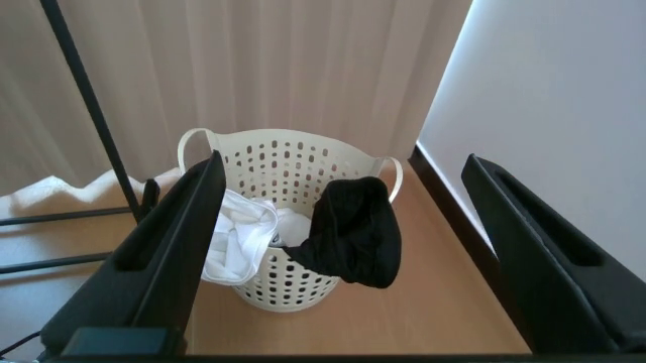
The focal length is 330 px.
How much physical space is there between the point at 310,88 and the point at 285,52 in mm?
159

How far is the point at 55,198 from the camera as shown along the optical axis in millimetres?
1001

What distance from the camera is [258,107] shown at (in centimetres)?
105.8

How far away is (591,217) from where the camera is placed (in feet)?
2.562

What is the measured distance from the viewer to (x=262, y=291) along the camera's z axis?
29.90 inches

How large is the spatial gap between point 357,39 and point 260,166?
500mm

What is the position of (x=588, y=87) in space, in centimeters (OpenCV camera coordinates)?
(62.2, -21.8, 73.6)

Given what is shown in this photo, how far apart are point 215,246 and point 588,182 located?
87.0 centimetres

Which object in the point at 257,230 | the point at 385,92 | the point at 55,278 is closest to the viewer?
the point at 257,230

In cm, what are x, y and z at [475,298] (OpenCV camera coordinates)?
(45.4, 33.9, 93.3)

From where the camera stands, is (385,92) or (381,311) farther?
(385,92)

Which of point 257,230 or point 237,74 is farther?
point 237,74

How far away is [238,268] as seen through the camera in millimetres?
620

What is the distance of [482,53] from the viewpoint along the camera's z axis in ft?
3.256

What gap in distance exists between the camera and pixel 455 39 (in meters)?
1.085

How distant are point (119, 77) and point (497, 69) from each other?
107.6 centimetres

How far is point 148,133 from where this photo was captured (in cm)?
104.1

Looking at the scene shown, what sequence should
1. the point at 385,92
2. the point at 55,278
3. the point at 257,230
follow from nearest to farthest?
the point at 257,230 < the point at 55,278 < the point at 385,92

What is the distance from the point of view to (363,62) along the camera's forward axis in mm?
1087

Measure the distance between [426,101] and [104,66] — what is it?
1074 mm

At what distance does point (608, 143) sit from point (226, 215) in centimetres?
84.3

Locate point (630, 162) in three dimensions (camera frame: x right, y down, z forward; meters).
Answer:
(0.666, -0.040, 0.683)
